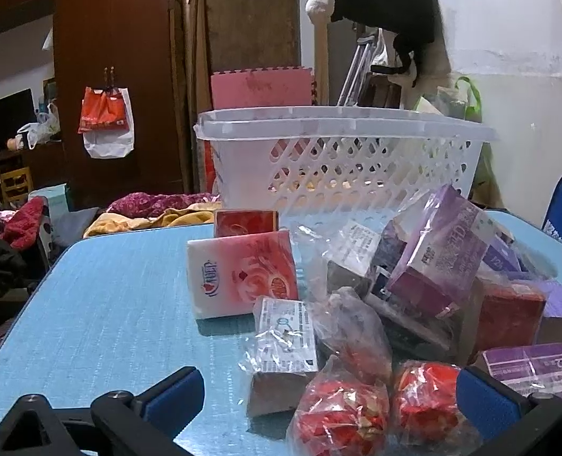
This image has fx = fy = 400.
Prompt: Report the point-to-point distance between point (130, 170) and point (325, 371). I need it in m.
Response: About 2.45 m

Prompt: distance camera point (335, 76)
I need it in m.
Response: About 2.74 m

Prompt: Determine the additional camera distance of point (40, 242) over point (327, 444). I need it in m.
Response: About 0.80 m

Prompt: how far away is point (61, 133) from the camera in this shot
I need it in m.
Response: About 2.22 m

